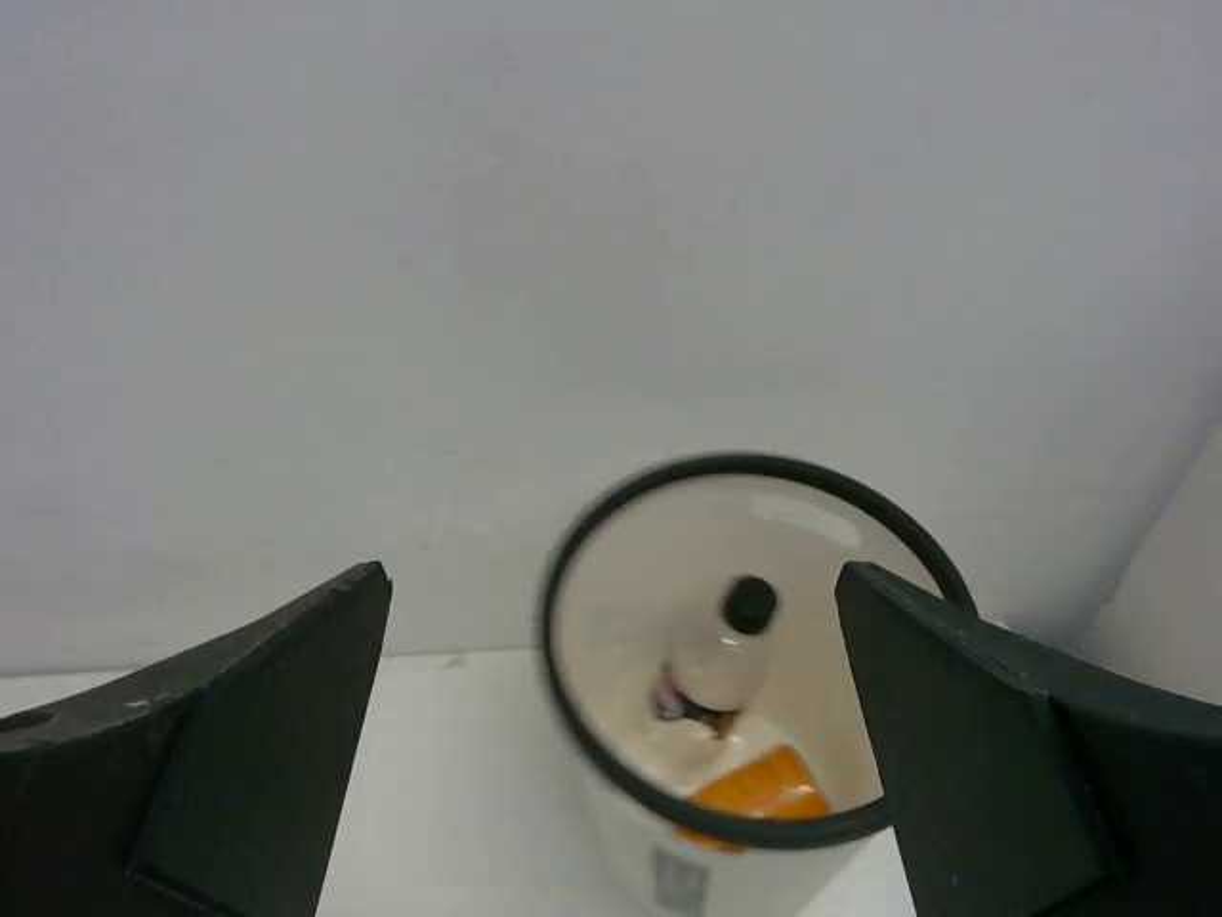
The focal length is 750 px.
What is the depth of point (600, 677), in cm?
37.6
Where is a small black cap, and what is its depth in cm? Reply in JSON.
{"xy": [749, 602], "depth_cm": 40.8}
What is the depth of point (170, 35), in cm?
28.8
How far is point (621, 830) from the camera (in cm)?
34.8
